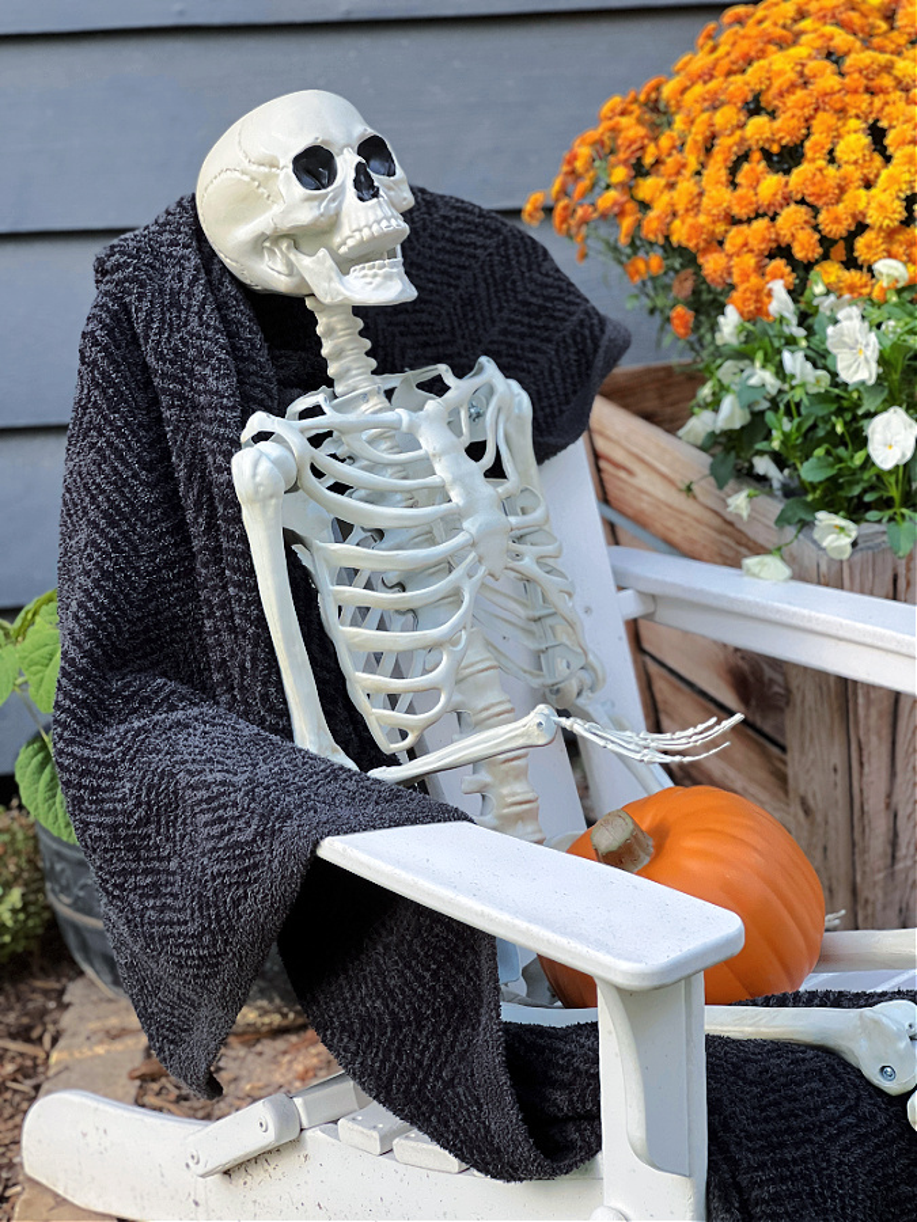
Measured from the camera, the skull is 1.54 m away.
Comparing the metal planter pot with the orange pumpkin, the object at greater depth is the metal planter pot.
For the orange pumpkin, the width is 0.21 m.
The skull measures 0.16 m across.
